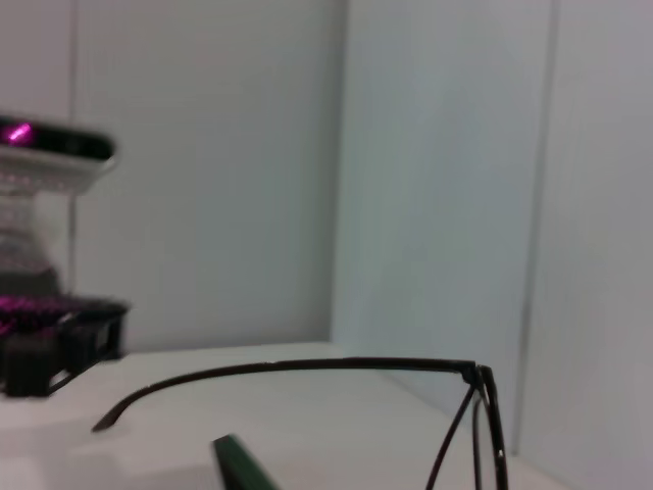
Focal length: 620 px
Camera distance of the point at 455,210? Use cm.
about 71.1 centimeters
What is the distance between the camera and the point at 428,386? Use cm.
about 76.9 centimeters
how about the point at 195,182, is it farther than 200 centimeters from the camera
no
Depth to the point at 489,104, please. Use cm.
about 65.8 centimeters
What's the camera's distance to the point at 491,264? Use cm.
about 65.9 centimeters
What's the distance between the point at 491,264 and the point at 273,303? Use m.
about 0.411 meters
